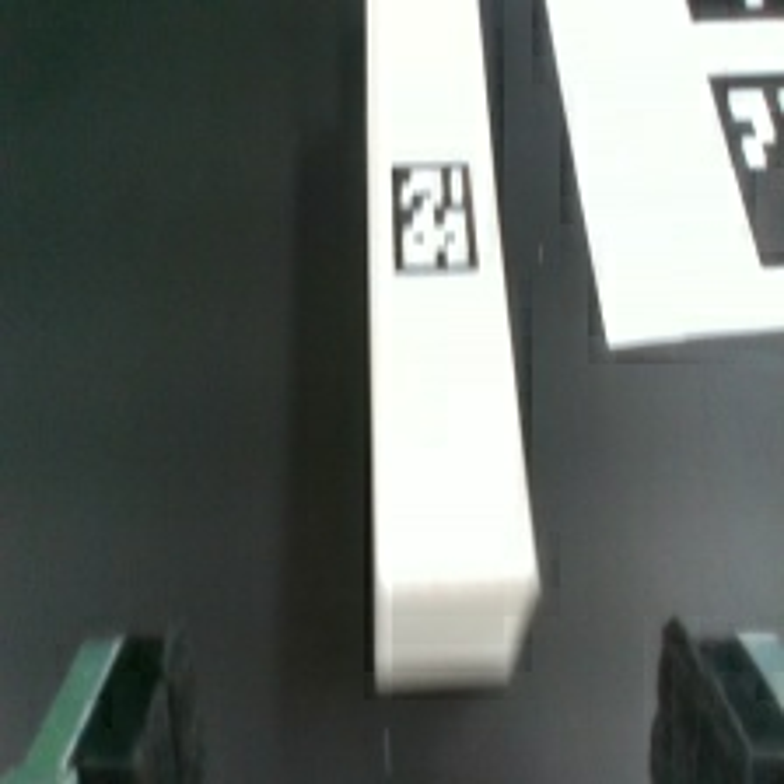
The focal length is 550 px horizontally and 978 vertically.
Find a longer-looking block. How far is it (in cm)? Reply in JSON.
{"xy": [453, 533], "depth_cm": 10.4}
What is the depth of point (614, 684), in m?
0.127
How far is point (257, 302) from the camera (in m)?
0.158
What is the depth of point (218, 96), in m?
0.183
